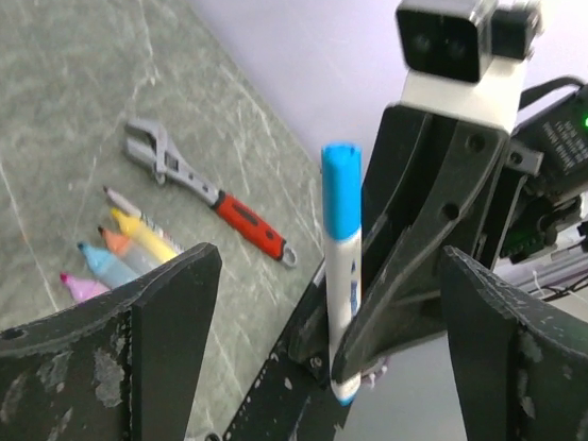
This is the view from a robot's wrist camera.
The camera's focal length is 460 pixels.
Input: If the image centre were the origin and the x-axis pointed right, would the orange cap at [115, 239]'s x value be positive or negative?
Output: Negative.
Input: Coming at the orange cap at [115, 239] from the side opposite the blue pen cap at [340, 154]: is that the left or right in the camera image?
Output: Left.
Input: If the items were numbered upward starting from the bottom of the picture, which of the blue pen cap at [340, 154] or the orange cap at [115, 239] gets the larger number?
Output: The blue pen cap.
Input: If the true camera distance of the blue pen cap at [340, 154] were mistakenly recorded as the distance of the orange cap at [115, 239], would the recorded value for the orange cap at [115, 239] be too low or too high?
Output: Too low.
